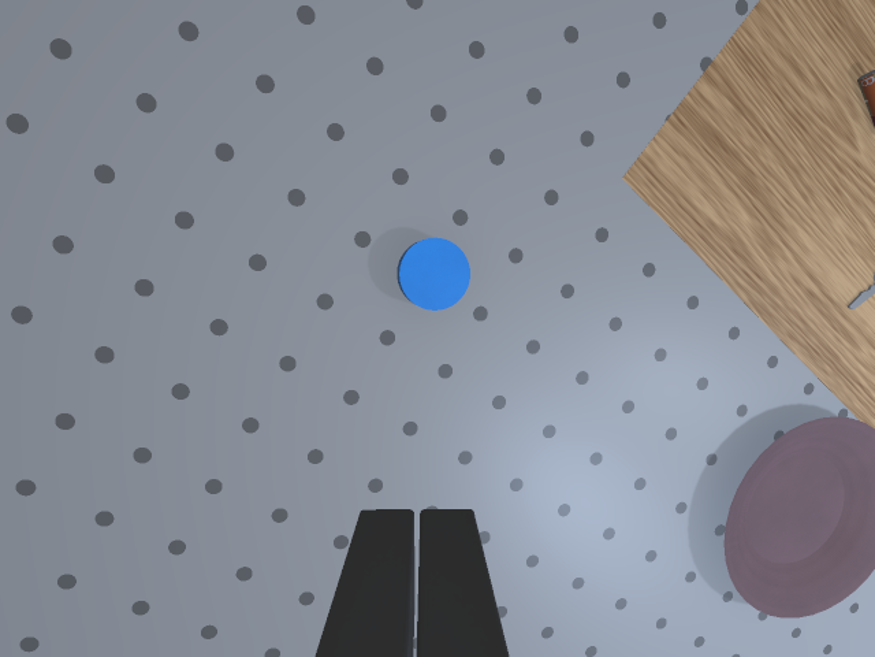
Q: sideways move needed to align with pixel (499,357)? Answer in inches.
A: 2.1 in to the right.
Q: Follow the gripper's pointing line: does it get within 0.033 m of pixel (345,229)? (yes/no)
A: No.
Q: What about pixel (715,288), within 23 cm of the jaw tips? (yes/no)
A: No.
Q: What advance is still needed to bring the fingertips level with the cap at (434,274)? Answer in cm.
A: 23.2 cm.
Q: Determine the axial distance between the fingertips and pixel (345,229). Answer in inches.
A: 9.6 in.
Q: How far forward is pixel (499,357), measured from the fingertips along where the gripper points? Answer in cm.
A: 24.5 cm.
